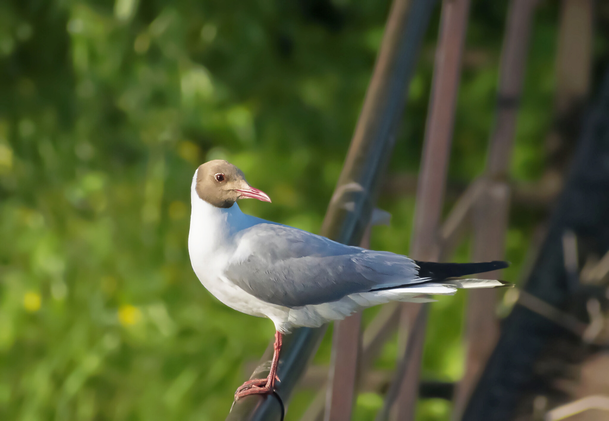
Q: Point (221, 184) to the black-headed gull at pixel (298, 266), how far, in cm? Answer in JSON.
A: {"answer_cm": 11.8}
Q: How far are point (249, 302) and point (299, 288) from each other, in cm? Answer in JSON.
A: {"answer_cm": 5.4}
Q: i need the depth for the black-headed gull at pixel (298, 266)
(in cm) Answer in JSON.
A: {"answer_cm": 88.7}
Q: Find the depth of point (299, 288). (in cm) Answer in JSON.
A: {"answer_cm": 88.1}
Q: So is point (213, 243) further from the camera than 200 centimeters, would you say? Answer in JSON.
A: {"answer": false}
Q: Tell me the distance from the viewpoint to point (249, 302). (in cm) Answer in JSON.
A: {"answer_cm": 88.8}
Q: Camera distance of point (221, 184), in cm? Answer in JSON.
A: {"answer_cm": 84.8}
